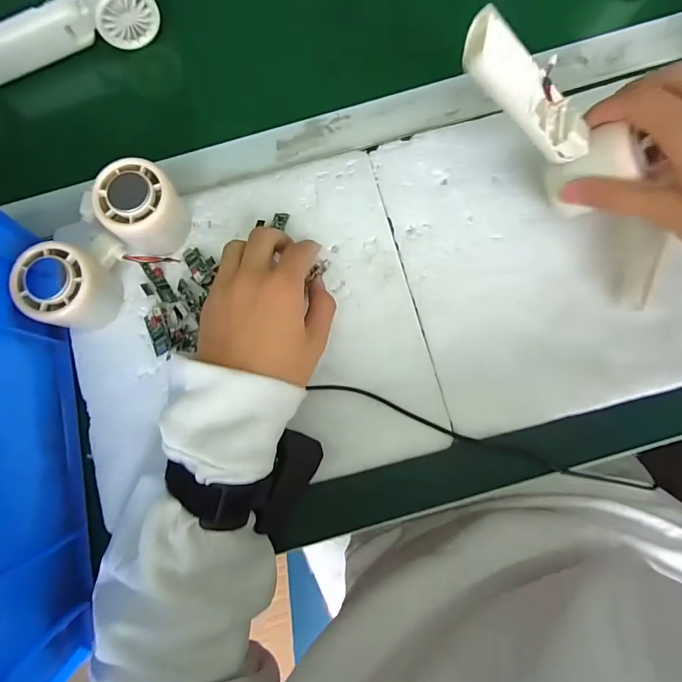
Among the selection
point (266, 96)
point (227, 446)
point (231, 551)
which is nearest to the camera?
point (227, 446)

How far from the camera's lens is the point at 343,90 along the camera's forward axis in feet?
2.520

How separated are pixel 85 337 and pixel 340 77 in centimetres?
67.5

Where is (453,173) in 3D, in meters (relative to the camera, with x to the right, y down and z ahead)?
(0.090, -0.138, 0.352)

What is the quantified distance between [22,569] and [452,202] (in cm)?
39.4

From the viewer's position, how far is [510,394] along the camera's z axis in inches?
13.08

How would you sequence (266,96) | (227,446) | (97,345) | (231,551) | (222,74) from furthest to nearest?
(266,96) → (222,74) → (97,345) → (231,551) → (227,446)

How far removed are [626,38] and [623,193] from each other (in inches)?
8.30

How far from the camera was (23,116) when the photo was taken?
39.4 centimetres

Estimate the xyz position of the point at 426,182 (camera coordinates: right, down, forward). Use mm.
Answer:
(69, -131, 351)

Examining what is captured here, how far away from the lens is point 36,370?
0.293 m

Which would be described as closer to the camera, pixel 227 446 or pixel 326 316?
pixel 227 446

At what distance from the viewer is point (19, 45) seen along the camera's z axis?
332 mm

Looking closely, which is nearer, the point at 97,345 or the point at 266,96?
the point at 97,345

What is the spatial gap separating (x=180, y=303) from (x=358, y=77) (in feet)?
2.151

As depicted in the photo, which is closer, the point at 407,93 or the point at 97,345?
the point at 97,345

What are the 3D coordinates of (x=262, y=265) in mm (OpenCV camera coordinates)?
(-51, -49, 268)

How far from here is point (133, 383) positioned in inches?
12.62

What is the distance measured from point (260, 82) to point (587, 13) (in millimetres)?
540

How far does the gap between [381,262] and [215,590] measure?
0.843ft

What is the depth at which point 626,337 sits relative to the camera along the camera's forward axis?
339 millimetres

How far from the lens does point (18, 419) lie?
26.0 centimetres

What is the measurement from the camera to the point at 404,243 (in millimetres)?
344
